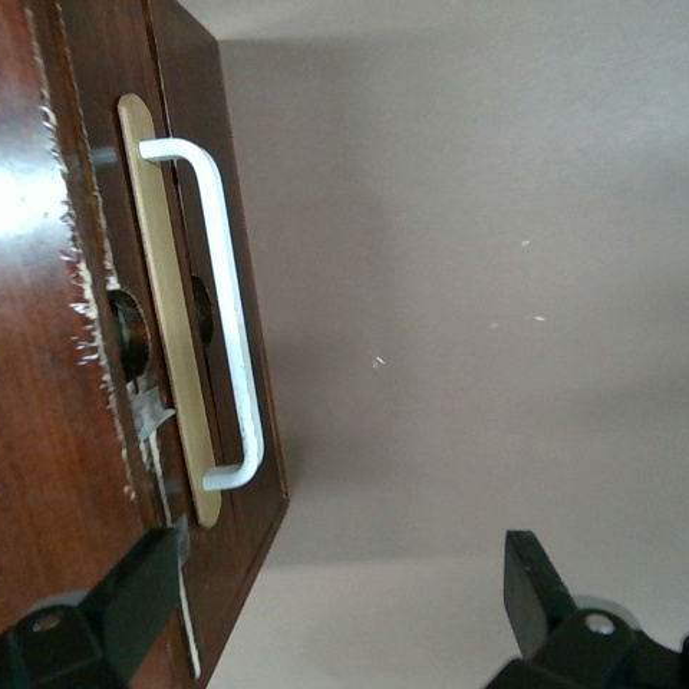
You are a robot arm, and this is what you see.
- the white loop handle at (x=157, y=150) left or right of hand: left
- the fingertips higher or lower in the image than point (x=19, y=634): higher
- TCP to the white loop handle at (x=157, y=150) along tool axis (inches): 3.7
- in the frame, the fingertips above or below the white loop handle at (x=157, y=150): below
